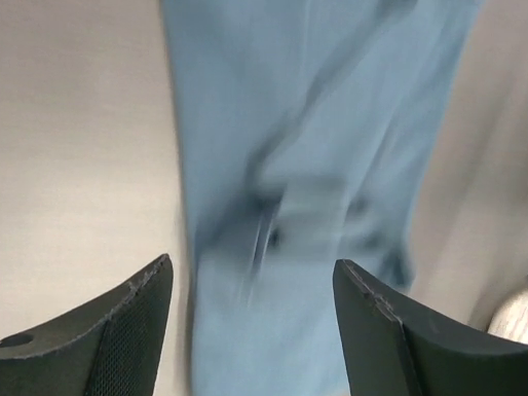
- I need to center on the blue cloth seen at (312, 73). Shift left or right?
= right
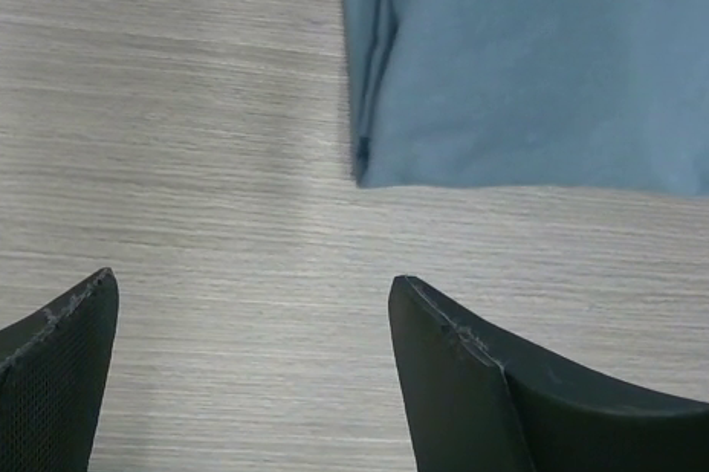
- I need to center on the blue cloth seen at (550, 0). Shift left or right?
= right
